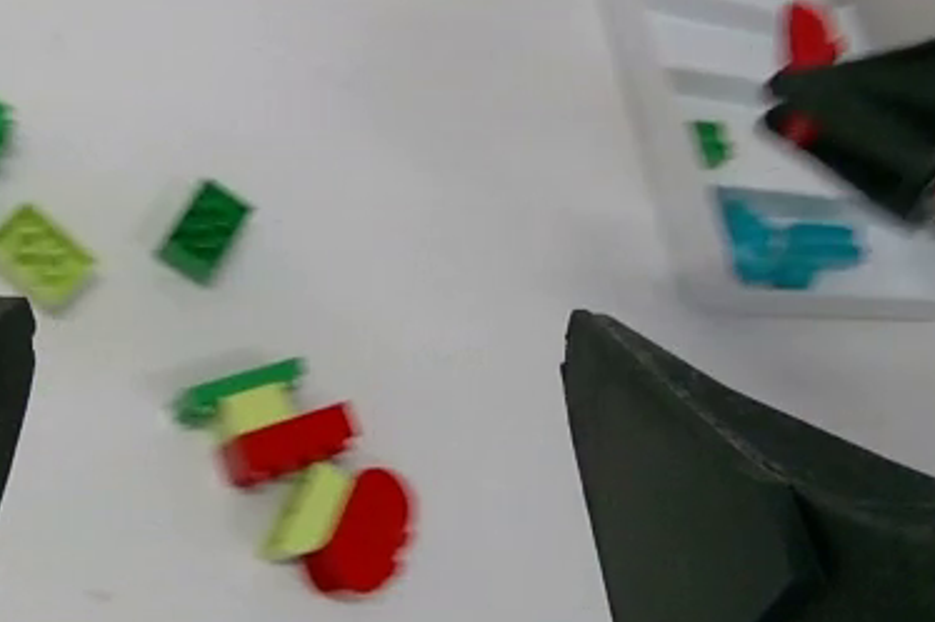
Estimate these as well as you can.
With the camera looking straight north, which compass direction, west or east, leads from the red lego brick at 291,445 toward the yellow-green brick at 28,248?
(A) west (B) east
A
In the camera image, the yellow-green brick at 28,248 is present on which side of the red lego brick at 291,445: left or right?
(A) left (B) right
A
